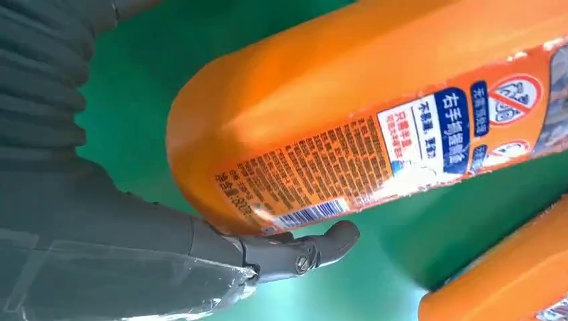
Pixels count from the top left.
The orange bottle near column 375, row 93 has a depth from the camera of 8.8 centimeters.
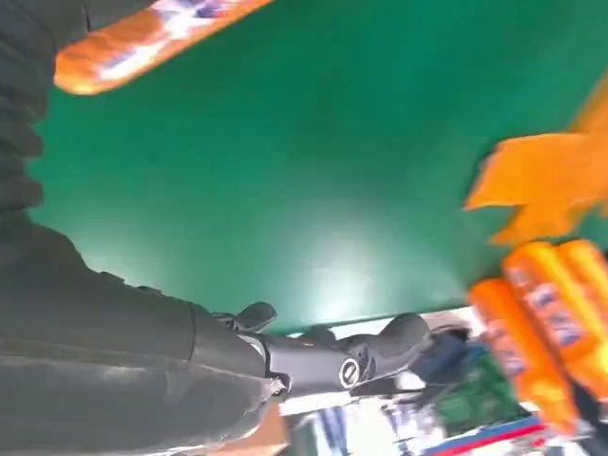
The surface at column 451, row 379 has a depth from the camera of 96.6 centimeters.
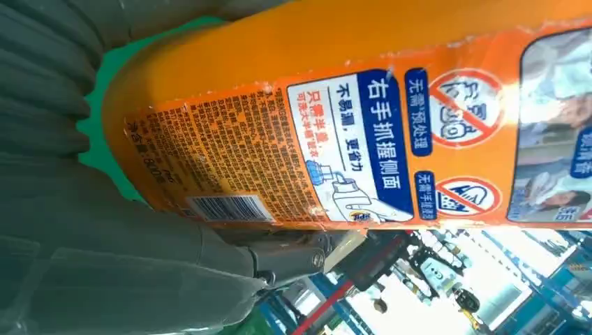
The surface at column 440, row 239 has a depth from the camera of 317.8 centimeters.
